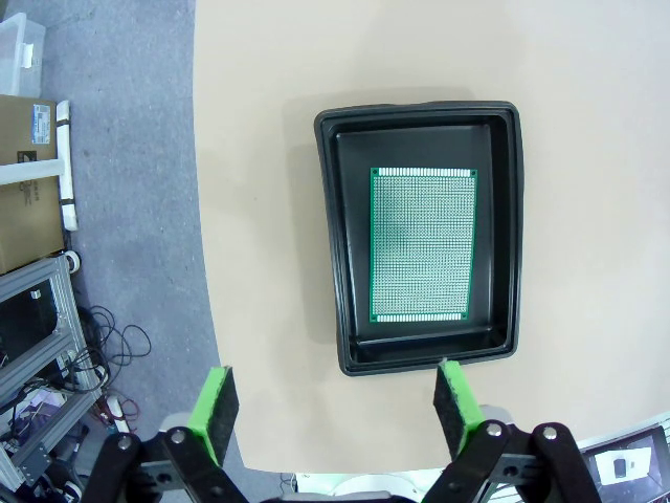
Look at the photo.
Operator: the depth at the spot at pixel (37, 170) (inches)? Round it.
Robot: Depth: 39 in.
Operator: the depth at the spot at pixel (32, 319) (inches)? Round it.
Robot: Depth: 39 in.
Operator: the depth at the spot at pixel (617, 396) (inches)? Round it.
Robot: Depth: 12 in.
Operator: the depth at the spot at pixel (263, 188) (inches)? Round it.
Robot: Depth: 11 in.
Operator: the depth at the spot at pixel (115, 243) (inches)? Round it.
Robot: Depth: 47 in.
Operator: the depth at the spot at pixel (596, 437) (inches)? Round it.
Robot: Depth: 13 in.
